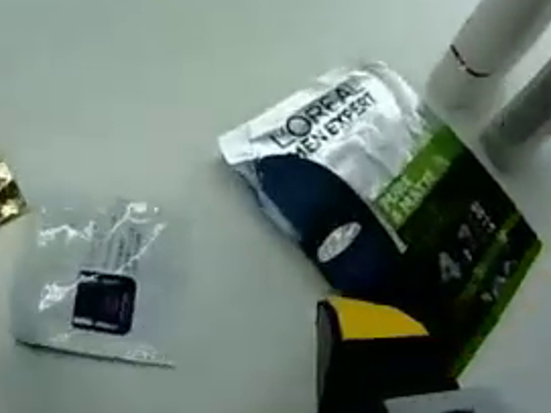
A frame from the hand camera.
Input: Judging from the image, how far is the spot at pixel [125, 245] from the spot at pixel [218, 116]? I need it in millimetres. Tell me briefly.
Output: Roughly 73 millimeters in a straight line.
Input: What distance is the spot at pixel [125, 245] from the camera at? I need it in millimetres. Tell me briefly.
Output: 162 millimeters, roughly.
Input: Work out which of the spot at pixel [55, 245] and the spot at pixel [218, 116] is closer to the camera. Answer in a sentence.
Output: The spot at pixel [55, 245] is nearer the lens.
